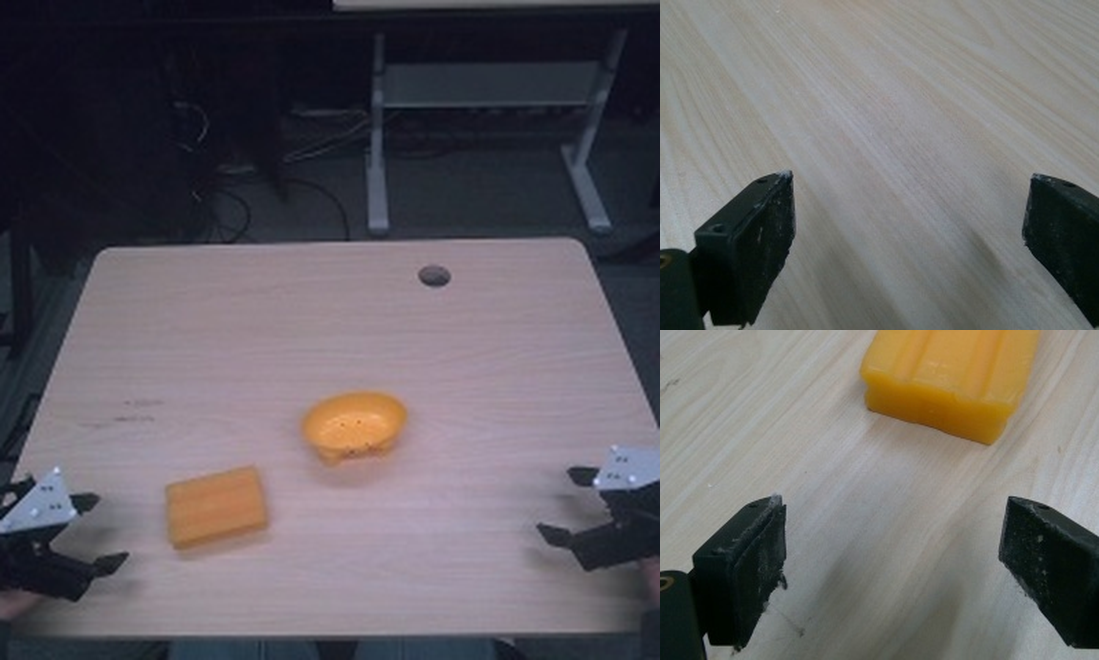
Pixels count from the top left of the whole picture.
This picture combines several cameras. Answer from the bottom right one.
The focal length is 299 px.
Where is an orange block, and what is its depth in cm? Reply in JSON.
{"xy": [954, 377], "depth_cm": 12.5}
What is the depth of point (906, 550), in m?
0.131
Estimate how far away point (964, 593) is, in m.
0.123
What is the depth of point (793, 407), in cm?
16.5
